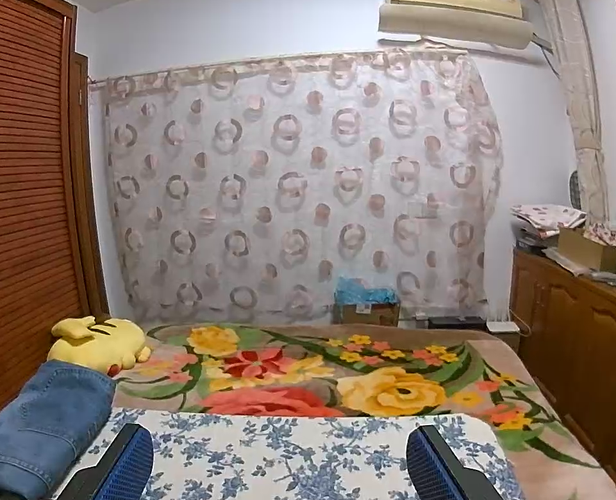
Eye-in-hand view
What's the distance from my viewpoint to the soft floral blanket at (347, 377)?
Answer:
about 93 centimeters
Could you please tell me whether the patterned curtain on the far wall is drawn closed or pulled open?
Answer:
Drawn closed
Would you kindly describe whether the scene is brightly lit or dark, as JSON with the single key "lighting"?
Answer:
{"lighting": "brightly lit"}
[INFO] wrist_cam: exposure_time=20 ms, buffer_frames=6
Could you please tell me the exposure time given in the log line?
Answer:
20 ms
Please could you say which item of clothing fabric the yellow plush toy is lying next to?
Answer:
Folded blue denim
